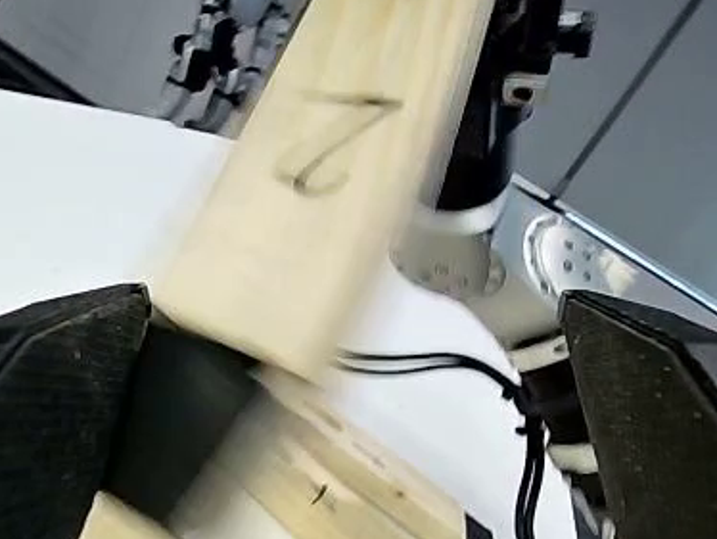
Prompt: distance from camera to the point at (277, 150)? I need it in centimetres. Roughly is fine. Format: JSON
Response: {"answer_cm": 11}

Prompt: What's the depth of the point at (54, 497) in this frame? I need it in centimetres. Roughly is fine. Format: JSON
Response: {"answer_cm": 7}

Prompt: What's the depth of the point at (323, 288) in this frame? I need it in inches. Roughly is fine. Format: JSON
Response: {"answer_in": 4}

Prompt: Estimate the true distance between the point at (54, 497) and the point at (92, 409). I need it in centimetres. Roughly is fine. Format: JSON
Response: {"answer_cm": 1}

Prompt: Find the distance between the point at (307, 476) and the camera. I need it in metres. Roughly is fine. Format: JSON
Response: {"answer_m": 0.32}

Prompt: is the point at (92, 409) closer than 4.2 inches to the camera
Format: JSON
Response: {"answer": true}

